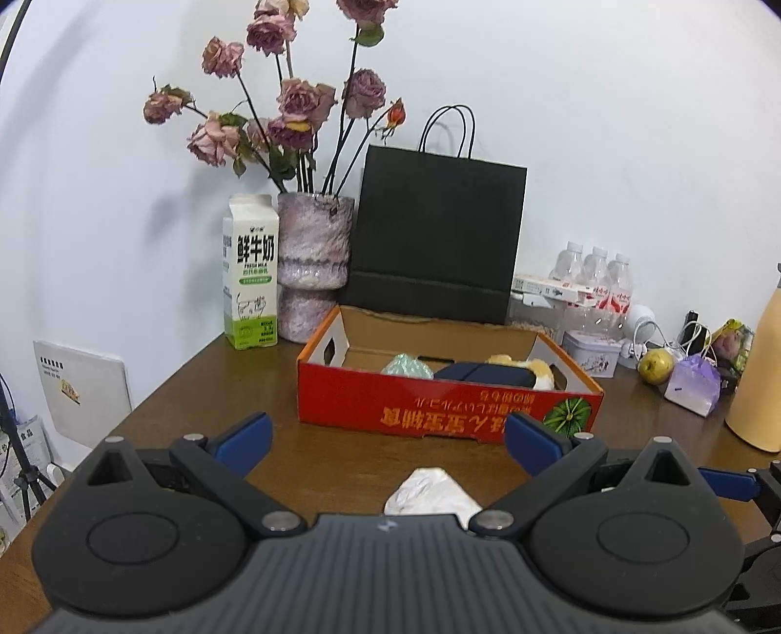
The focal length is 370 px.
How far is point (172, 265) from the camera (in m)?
0.65
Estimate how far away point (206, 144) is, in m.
0.37
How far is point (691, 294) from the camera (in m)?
0.67
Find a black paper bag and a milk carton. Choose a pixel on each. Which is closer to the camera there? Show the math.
Black paper bag: at (438, 223), depth ≈ 53.1 cm
Milk carton: at (250, 229), depth ≈ 48.0 cm
Depths: 48.0 < 53.1
Closer to the camera: milk carton
